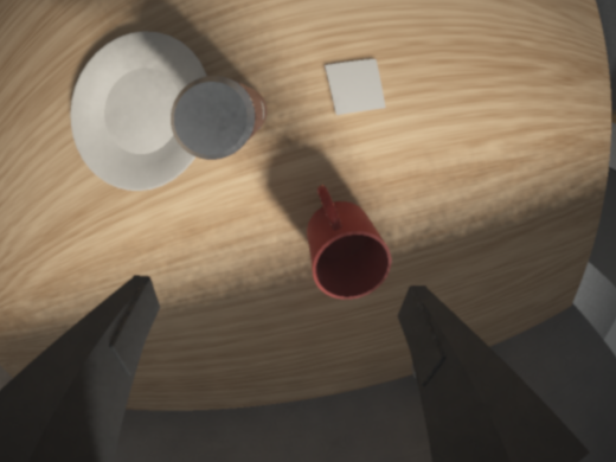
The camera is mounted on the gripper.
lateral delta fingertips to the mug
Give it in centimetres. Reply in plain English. It's 8.0 centimeters right.
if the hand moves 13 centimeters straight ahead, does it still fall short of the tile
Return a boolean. true
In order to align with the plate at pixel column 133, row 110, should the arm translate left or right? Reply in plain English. Should be left.
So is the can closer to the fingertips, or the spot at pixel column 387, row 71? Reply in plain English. It would be the can.
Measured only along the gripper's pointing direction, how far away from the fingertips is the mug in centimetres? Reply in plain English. About 22.1 centimeters along the axis.
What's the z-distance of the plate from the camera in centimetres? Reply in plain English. 24.6 centimeters, roughly.
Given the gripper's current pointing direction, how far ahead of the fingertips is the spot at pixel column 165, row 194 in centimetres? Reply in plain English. 22.7 centimeters from the fingertips.
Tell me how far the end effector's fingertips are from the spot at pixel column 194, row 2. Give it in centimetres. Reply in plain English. The gap is 30.7 centimeters.
